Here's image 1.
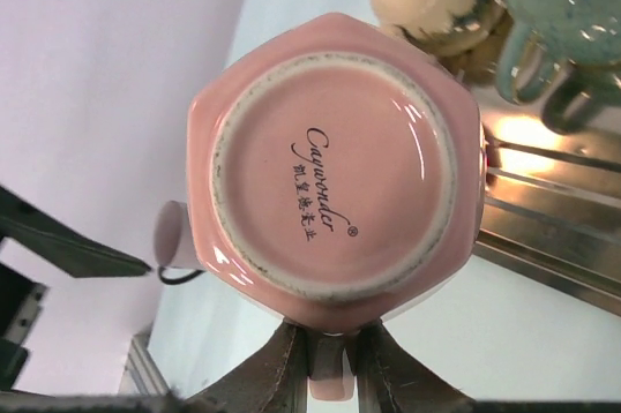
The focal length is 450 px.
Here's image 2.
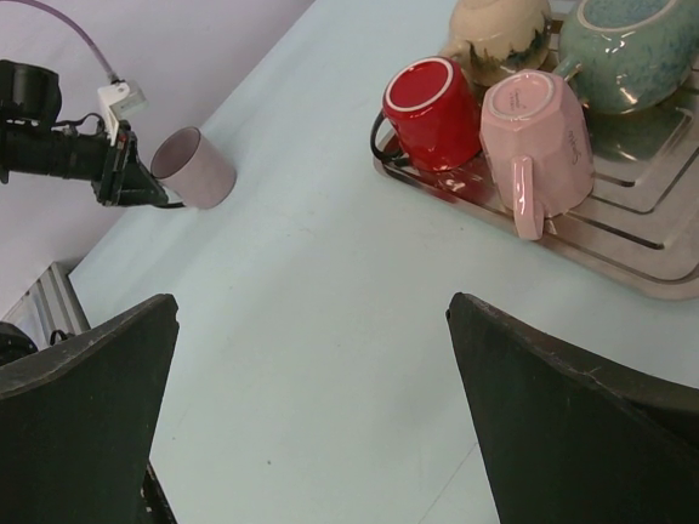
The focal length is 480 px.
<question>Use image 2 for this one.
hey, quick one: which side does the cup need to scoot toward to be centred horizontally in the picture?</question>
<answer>left</answer>
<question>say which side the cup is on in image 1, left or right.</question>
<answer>right</answer>
